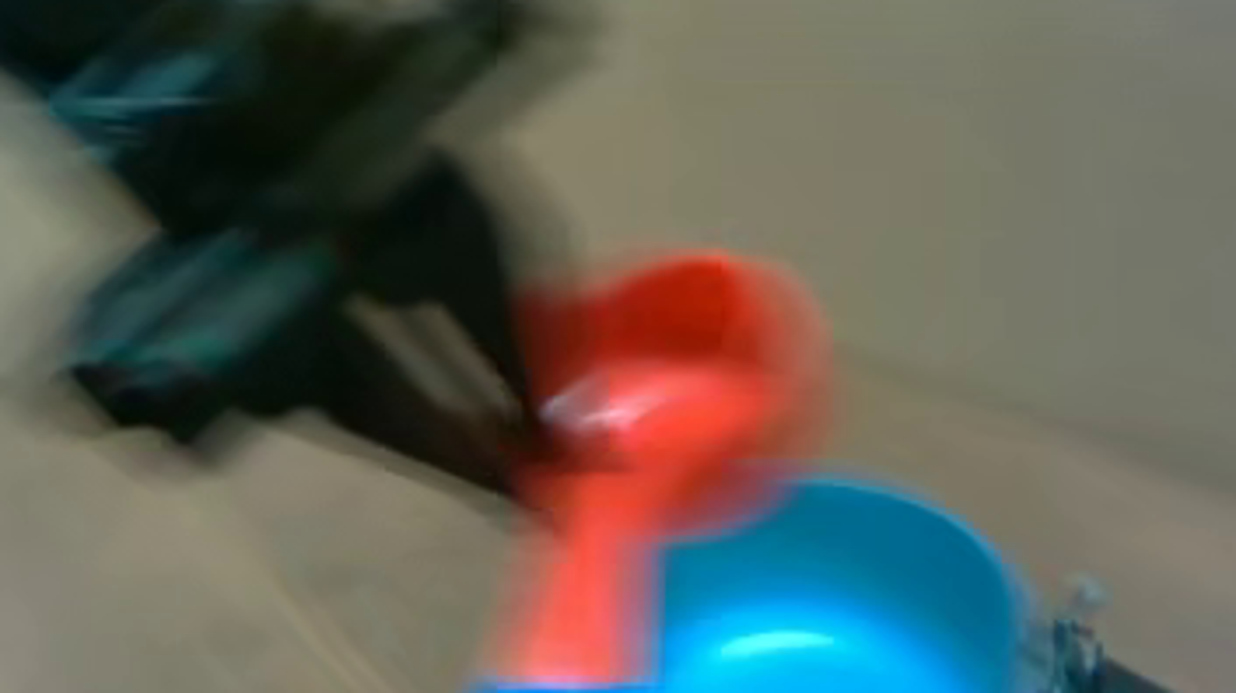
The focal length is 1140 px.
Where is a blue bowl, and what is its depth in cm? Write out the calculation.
Location: (842, 610)
Opposite edges: (661, 641), (1013, 675)
Size in the image = √((1013 − 661)² + (675 − 641)²) = 354 px
True size ≈ 13.8 cm
Depth = focal length × true size ÷ size in the image = 1140 × 13.8 ÷ 354 = 44.4 cm
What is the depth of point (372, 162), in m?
0.175
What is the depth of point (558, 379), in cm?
21.3
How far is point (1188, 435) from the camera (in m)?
0.566
